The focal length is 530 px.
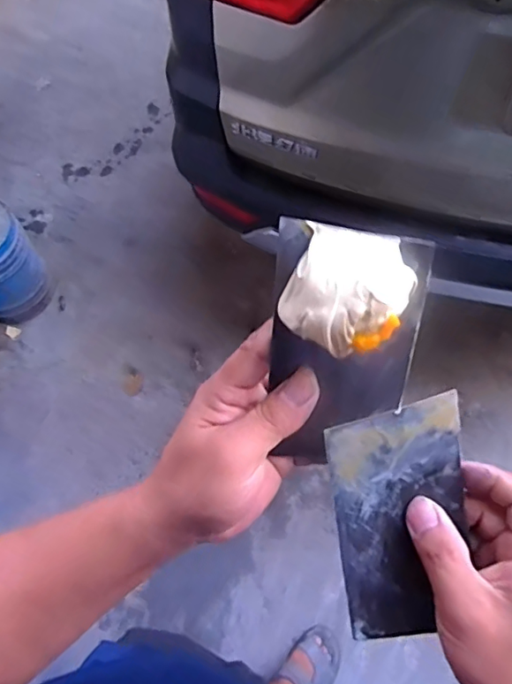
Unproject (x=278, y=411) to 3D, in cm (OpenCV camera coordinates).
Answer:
(1.1, 3.5, 27.1)

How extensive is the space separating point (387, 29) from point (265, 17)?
203mm

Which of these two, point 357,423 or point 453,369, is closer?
point 357,423

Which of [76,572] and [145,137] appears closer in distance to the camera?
[76,572]

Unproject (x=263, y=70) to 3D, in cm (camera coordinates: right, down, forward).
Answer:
(1.3, -48.8, 94.9)

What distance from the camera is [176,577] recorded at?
1370mm

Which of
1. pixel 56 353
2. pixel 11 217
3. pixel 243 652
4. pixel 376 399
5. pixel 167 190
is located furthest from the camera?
pixel 167 190

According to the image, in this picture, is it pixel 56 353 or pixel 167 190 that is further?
pixel 167 190

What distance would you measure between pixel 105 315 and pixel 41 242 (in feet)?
1.31

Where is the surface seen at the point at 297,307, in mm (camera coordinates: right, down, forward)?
(18, -16, 243)

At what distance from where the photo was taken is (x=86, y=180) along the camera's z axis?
2.09 meters

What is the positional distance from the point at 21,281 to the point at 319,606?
1.28 m

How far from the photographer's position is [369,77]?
0.88 meters

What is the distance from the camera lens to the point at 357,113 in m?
0.96

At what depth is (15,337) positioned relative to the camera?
179.6cm

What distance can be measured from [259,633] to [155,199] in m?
1.49

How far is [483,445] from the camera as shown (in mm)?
1649

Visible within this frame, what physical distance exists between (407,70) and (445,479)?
755 mm

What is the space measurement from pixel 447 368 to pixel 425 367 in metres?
0.08

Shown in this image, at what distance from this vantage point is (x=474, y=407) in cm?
165.1

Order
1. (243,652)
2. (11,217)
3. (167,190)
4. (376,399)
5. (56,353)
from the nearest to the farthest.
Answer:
(376,399), (243,652), (11,217), (56,353), (167,190)

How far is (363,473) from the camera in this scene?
12.08 inches

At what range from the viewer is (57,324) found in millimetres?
1815
